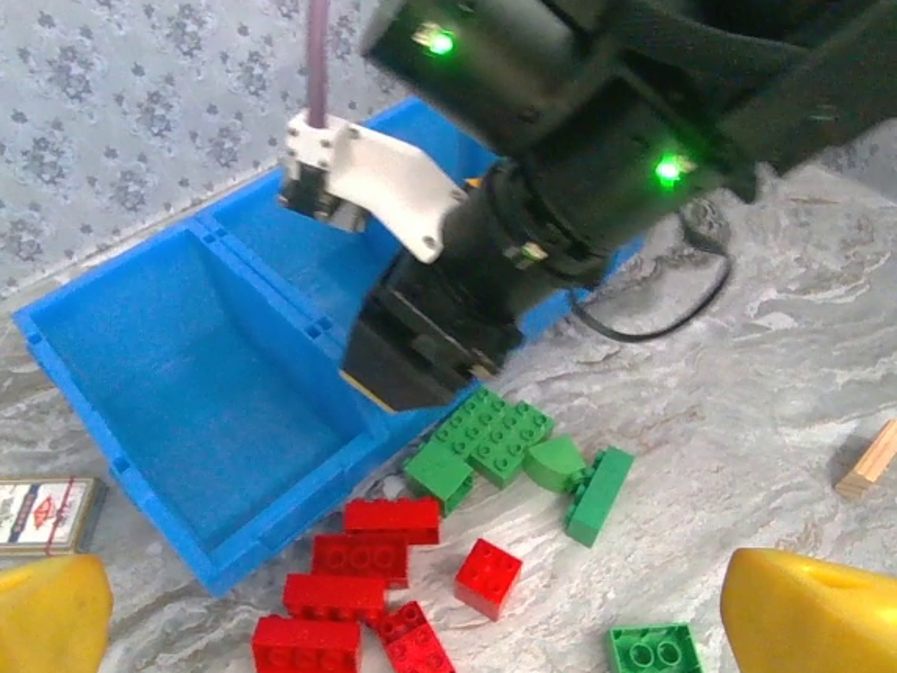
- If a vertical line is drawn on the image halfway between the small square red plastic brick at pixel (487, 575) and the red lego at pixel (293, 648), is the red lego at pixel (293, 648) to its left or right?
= left
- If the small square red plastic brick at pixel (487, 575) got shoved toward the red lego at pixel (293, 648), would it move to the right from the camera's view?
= no
